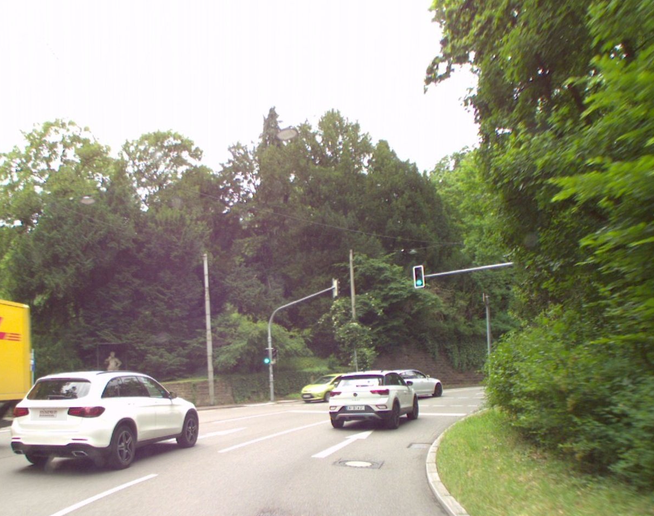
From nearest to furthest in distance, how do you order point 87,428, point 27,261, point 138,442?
1. point 87,428
2. point 138,442
3. point 27,261

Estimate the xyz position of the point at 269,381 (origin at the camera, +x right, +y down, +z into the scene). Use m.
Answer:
(-3.65, 7.60, 32.88)

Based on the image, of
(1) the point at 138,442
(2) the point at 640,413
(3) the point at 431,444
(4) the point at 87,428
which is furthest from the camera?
(3) the point at 431,444

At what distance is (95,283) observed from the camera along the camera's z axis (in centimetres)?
3470

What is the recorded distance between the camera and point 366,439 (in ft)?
39.3

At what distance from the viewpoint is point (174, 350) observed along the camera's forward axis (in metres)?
33.8

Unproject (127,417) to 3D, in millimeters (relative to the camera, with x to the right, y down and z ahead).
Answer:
(-3319, 2561, 8130)

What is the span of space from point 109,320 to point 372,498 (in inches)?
1194

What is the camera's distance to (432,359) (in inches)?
1596

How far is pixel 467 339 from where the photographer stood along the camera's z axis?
4242cm

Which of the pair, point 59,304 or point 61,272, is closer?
point 61,272

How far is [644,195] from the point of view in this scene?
5131mm

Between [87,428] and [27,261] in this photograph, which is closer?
[87,428]

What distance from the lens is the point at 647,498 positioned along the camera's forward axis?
5.03 metres

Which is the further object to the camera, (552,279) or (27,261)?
(27,261)

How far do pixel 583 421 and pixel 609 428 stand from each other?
0.27 meters

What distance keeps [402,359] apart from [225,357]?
1406cm

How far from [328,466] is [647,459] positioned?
15.3 ft

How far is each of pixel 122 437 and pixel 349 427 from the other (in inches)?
307

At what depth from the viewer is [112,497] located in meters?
5.88

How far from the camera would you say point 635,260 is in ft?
18.5

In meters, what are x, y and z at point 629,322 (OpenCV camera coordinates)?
(2.89, 0.68, 5.90)

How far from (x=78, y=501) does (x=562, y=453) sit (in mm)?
6289
